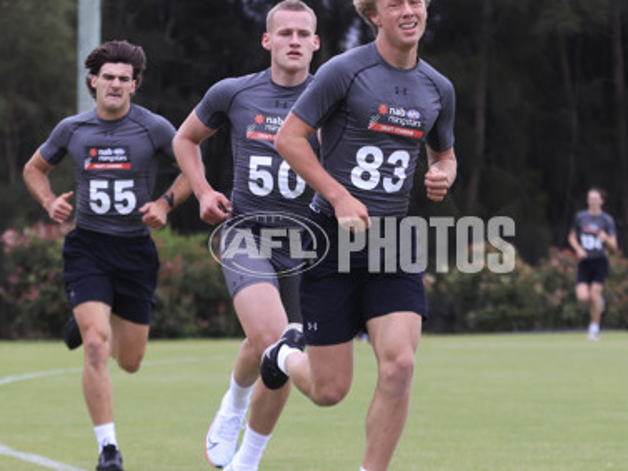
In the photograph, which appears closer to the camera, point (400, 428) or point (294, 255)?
point (400, 428)

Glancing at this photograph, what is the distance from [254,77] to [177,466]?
255 centimetres

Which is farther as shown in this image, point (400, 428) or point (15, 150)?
point (15, 150)

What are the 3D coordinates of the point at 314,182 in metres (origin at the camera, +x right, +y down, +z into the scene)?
(0.00, -0.24, 7.40)

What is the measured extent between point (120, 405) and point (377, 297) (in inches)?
303

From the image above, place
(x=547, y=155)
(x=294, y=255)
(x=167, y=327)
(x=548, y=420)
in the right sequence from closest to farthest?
(x=294, y=255) < (x=548, y=420) < (x=167, y=327) < (x=547, y=155)

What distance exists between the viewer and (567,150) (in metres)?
42.8

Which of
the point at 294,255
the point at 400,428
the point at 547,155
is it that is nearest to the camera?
the point at 400,428

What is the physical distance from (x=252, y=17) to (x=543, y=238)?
10.3m

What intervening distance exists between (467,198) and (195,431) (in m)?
28.5

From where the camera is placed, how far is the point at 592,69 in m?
44.2

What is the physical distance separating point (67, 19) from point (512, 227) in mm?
10563

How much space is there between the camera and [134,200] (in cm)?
1051

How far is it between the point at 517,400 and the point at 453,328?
1871cm

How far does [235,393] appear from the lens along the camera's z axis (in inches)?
376

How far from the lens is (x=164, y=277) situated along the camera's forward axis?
29.2 metres

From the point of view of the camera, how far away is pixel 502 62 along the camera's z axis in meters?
41.1

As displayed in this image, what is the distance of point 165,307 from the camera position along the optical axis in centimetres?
2890

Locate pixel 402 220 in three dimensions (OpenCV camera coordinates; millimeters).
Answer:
(410, -70, 7753)

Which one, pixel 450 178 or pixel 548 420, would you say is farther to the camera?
pixel 548 420

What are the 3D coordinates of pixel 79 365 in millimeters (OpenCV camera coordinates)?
(-2958, 1637, 21138)

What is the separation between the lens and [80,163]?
1051 cm

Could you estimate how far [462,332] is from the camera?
1339 inches
